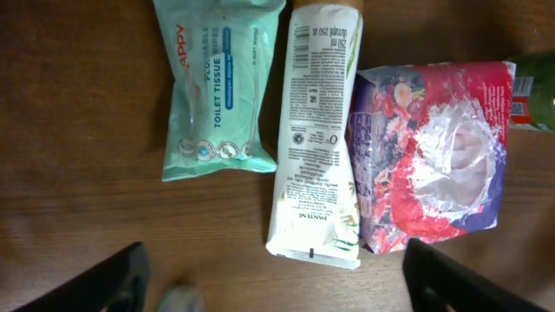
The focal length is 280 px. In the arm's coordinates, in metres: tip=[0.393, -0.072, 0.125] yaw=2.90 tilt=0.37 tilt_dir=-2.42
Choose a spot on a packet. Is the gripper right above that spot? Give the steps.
Packet: pixel (218, 33)
Going straight down, the gripper lands at: (241, 172)
Error right in the picture ≈ -0.016 m
Error up in the picture ≈ 0.096 m
Picture right, in the arm's axes = (cos(yaw), sin(yaw)) = (cos(2.90), sin(2.90)) = (-0.971, 0.239)
Picture up, in the arm's axes = (-sin(yaw), cos(yaw)) = (-0.239, -0.971)
Move = error right × picture right + error up × picture up = -0.016 × (-0.971, 0.239) + 0.096 × (-0.239, -0.971) = (-0.007, -0.097) m
Target = tip + move = (0.393, -0.072) + (-0.007, -0.097) = (0.386, -0.169) m
Distance to move = √((-0.007)² + (-0.097)²) = 0.097 m
Lined up (within 0.02 m)? 0.097 ≥ 0.02, so no
